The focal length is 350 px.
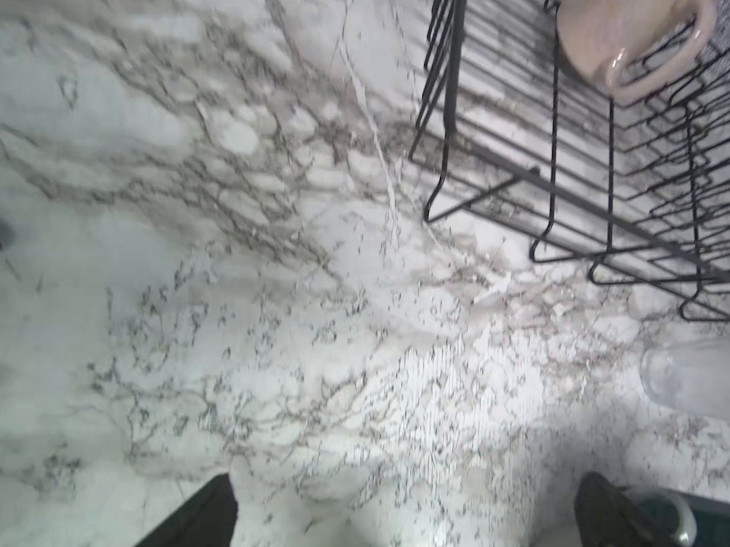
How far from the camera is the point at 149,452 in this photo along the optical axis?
0.186m

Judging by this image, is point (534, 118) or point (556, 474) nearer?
point (556, 474)

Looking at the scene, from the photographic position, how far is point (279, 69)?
0.828ft

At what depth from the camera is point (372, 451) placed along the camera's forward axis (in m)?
0.223

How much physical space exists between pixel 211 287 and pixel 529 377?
243mm

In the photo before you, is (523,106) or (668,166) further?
(668,166)

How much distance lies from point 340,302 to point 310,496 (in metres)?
0.110

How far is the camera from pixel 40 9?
21.1 centimetres

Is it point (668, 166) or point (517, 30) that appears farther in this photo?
point (668, 166)

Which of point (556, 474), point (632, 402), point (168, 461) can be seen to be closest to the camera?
point (168, 461)

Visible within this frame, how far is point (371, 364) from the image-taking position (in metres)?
0.233

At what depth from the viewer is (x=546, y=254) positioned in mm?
306

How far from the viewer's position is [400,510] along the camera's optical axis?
22.1cm

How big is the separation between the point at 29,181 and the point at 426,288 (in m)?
0.227

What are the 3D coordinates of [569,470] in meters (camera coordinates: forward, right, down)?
(0.272, 0.172, 0.155)

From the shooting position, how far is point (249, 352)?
211 mm

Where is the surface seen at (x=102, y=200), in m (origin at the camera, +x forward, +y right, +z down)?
(0.202, -0.136, -0.035)

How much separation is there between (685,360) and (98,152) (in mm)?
535

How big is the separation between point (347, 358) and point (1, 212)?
184 mm

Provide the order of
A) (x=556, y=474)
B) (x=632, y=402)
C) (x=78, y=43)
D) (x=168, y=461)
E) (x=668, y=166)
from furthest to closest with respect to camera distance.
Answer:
1. (x=668, y=166)
2. (x=632, y=402)
3. (x=556, y=474)
4. (x=78, y=43)
5. (x=168, y=461)

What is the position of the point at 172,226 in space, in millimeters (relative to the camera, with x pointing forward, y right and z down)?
(211, -106, -24)

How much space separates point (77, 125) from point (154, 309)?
99mm

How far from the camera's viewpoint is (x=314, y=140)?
25.1 cm
